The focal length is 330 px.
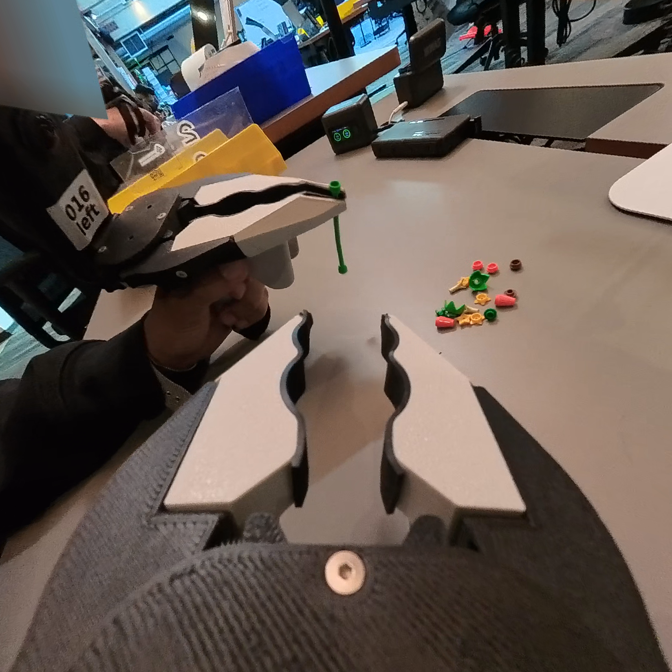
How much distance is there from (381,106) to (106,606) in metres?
0.790

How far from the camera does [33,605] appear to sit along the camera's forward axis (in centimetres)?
21.2

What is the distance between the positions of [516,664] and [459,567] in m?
0.012

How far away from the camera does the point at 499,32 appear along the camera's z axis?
242.1 cm

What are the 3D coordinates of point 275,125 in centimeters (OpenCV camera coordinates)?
(-12.0, -42.0, 67.5)

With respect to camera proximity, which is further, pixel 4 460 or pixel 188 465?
pixel 4 460

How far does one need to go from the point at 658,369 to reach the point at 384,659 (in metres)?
0.182

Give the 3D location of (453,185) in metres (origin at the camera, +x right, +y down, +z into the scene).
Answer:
(0.123, -0.155, 0.341)

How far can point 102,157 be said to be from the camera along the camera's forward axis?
2.501 ft

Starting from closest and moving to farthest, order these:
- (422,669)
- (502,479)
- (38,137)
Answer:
(422,669) < (502,479) < (38,137)

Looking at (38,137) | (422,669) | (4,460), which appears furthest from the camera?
(4,460)

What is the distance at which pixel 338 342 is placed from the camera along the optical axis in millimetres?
255

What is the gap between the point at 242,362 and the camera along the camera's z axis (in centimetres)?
10.2

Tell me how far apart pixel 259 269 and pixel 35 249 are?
3.339ft

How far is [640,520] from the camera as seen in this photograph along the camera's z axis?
117 mm

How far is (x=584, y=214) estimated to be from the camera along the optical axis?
0.234 m

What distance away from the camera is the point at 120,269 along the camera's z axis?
0.652 ft

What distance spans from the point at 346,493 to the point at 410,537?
0.127 meters

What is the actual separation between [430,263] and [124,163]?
1.437 feet

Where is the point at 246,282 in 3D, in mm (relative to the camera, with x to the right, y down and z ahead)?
(-65, -38, 242)

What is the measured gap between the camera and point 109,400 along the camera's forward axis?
26.7cm

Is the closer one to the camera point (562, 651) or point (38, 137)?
point (562, 651)

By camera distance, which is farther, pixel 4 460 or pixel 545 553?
pixel 4 460
